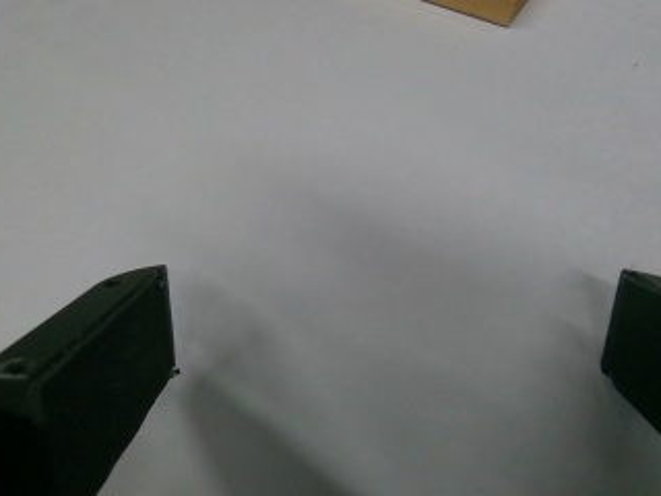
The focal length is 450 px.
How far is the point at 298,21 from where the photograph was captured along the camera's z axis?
0.161 m

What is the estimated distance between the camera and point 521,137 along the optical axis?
12.8cm

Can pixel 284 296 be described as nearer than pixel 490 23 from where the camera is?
Yes

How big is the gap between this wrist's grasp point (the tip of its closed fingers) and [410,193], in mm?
26

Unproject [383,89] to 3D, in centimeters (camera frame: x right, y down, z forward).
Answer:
(1.7, -5.0, 14.2)

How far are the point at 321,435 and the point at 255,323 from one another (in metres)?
0.030

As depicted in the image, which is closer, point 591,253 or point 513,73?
point 591,253

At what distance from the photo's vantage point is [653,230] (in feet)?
0.362

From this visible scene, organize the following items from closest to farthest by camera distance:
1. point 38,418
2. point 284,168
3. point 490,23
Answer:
point 38,418
point 284,168
point 490,23

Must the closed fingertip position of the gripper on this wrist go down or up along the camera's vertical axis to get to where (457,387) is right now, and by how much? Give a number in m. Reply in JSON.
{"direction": "down", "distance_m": 0.024}

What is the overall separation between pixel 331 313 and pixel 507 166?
0.210 feet

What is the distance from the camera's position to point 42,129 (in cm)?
14.8

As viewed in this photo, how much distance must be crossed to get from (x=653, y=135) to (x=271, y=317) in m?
0.118

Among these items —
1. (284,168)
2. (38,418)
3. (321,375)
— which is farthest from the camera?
(284,168)

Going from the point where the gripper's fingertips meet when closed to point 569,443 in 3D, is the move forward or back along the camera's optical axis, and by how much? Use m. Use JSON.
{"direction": "back", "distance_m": 0.021}

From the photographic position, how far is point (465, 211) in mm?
118

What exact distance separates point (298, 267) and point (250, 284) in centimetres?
1.3

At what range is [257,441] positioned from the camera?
97 mm

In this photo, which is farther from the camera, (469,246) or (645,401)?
(469,246)

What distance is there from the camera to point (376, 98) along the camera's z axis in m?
0.141

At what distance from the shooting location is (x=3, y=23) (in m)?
0.177

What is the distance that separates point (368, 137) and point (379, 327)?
0.058 meters

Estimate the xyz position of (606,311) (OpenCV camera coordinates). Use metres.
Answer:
(0.064, 0.015, 0.103)

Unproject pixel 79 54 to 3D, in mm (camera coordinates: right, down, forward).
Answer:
(-91, -70, 164)

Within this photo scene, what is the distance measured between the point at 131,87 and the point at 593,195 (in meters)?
0.147

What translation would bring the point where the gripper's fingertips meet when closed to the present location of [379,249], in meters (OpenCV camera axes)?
(0.001, -0.006, 0.003)

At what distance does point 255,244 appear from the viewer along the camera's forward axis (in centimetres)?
11.9
